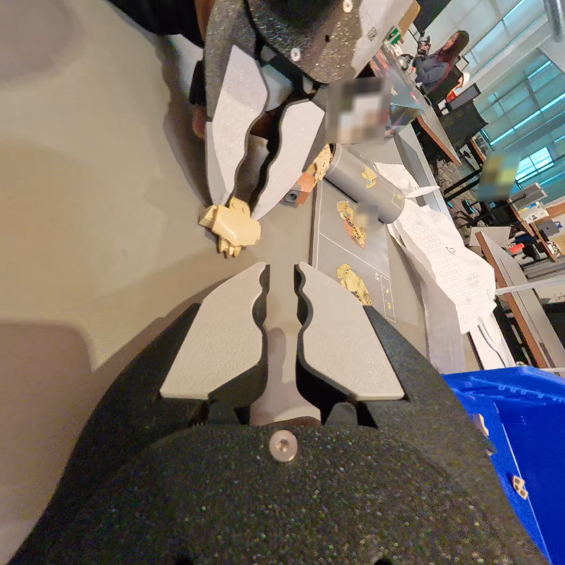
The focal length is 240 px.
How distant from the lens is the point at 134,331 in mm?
121

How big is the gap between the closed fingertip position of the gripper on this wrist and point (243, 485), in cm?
11.1

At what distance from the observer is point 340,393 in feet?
0.213

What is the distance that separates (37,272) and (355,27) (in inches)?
8.74

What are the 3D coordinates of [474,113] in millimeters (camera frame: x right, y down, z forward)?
(2146, -1890, 2646)

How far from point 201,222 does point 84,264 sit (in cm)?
7.0

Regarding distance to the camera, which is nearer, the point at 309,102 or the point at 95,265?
the point at 95,265

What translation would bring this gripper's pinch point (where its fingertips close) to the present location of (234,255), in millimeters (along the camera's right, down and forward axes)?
(-35, -10, 28)

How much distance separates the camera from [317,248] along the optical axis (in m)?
0.231

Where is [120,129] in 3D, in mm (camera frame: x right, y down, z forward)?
(-109, -103, 159)

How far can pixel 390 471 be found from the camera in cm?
4.6

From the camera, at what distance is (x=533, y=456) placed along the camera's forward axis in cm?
28.7

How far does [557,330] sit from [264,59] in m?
2.821

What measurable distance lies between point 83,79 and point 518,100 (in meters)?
7.649

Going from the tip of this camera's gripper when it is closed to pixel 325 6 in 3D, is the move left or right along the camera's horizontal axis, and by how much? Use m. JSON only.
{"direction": "right", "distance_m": 0.025}

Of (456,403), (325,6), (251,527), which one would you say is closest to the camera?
(251,527)

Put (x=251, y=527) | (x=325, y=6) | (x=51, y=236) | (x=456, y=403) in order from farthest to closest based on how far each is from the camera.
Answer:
(x=325, y=6), (x=51, y=236), (x=456, y=403), (x=251, y=527)

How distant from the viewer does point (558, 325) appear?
1845mm

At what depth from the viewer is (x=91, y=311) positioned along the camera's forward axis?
0.114 m

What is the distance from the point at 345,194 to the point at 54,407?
315 millimetres

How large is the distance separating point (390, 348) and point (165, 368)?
2.75 inches

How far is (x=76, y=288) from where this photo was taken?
0.114 meters

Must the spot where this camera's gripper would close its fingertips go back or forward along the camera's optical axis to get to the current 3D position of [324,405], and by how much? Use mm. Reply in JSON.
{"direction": "back", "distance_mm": 72}

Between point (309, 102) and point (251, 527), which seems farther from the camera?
point (309, 102)

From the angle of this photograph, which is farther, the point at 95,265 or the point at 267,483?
the point at 95,265

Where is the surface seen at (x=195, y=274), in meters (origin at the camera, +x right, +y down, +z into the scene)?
(-0.056, -0.005, 0.151)

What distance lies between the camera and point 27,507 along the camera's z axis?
8.3 cm
